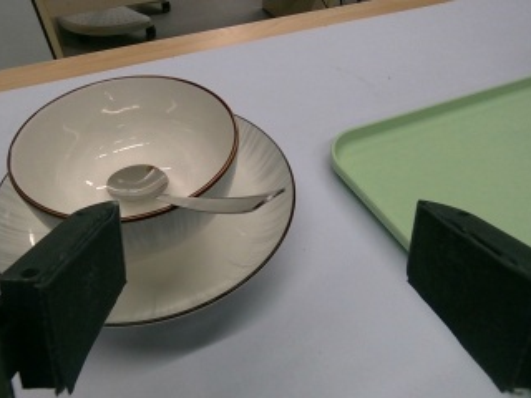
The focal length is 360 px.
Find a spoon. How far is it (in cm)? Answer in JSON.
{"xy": [136, 183], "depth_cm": 21.4}
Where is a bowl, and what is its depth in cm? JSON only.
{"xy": [155, 120], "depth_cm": 22.1}
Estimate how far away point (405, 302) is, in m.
0.198
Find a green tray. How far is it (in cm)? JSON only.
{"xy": [478, 153], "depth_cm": 28.0}
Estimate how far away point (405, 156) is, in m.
0.277
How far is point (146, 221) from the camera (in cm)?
14.7
